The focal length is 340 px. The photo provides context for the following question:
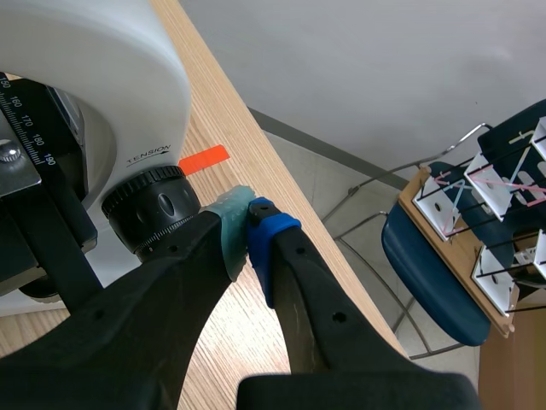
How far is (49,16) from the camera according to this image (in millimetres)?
85

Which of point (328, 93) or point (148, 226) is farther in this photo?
point (328, 93)

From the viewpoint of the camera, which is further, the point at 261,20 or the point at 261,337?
the point at 261,20

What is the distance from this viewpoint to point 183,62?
0.428m

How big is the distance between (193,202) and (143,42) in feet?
0.378

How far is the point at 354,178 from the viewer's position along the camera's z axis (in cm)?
158.8

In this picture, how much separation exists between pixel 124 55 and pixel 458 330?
103.9cm

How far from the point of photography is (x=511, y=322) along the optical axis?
3.181ft

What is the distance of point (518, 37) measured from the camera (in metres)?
0.921

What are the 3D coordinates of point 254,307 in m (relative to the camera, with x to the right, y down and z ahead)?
(-0.025, 0.111, 0.358)

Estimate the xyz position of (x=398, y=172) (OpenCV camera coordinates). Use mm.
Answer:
(567, -147, 1570)

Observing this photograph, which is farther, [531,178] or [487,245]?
[487,245]

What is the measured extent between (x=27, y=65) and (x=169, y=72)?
0.171 feet

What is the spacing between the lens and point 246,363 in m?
0.333

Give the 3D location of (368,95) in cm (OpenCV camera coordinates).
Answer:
(31.9, -38.4, 118.4)

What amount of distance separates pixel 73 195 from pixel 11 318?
0.196 m

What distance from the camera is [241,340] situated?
1.113 feet

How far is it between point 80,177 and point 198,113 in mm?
254

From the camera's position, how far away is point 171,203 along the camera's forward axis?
0.199 m

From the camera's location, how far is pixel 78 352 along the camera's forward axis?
0.180ft

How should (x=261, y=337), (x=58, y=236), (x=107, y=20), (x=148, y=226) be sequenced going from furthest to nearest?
(x=261, y=337) > (x=148, y=226) > (x=58, y=236) > (x=107, y=20)

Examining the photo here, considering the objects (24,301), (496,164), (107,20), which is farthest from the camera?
(496,164)

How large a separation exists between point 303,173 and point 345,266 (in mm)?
1041
